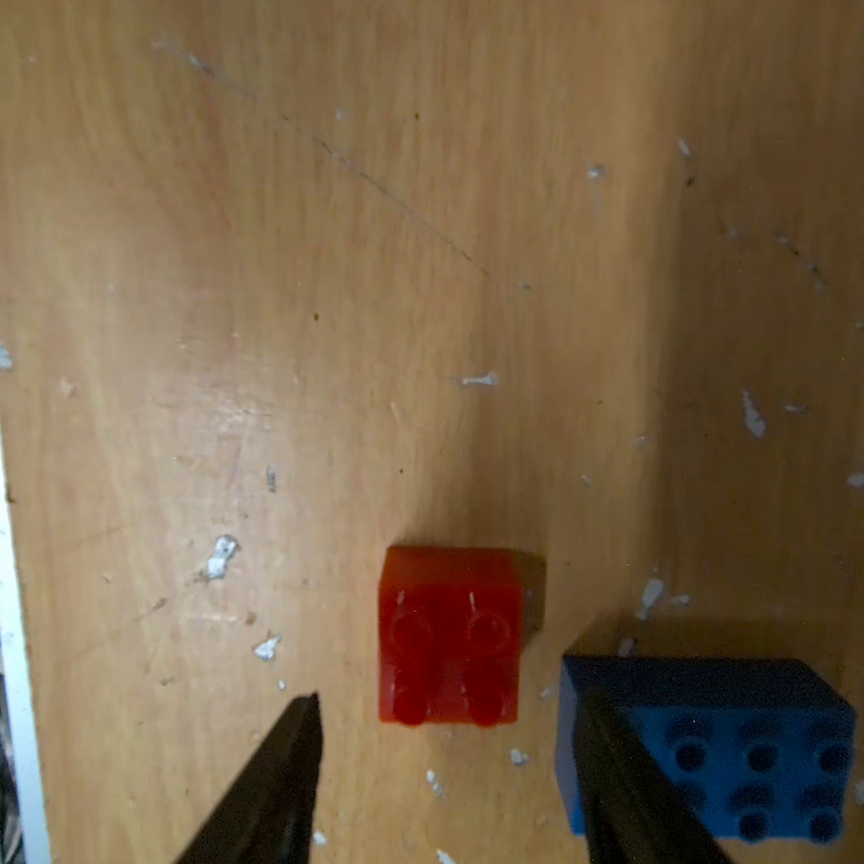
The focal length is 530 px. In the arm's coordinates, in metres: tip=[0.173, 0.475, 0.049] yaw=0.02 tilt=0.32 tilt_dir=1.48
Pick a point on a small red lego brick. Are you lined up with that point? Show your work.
Small red lego brick: at (449, 636)
Where the gripper would land: (433, 657)
Offset right in the image: about 0.003 m
Offset up in the image: about 0.004 m
Image right, in the arm's axes = (cos(yaw), sin(yaw)) = (cos(0.02), sin(0.02)) = (1.000, 0.020)
Image up, in the arm's axes = (-sin(yaw), cos(yaw)) = (-0.020, 1.000)
Move = offset right * image right + offset up * image up = 0.003 * (1.000, 0.020) + 0.004 * (-0.020, 1.000) = (0.003, 0.004) m
New position = tip + move = (0.173, 0.475) + (0.003, 0.004) = (0.176, 0.479) m
Length of the move = sqrt(0.003^2 + 0.004^2) = 0.005 m
Lined up (within 0.02 m)? 0.005 < 0.02, so yes
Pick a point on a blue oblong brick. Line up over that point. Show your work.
Blue oblong brick: at (731, 746)
Where the gripper would land: (433, 657)
Offset right in the image: about 0.069 m
Offset up in the image: about -0.021 m
Image right, in the arm's axes = (cos(yaw), sin(yaw)) = (cos(0.02), sin(0.02)) = (1.000, 0.020)
Image up, in the arm's axes = (-sin(yaw), cos(yaw)) = (-0.020, 1.000)
Move = offset right * image right + offset up * image up = 0.069 * (1.000, 0.020) + (-0.021) * (-0.020, 1.000) = (0.069, -0.020) m
New position = tip + move = (0.173, 0.475) + (0.069, -0.020) = (0.242, 0.455) m
Length of the move = sqrt(0.069^2 + (-0.020)^2) = 0.072 m
Already lined up (within 0.02 m)? 0.072 >= 0.02, so no
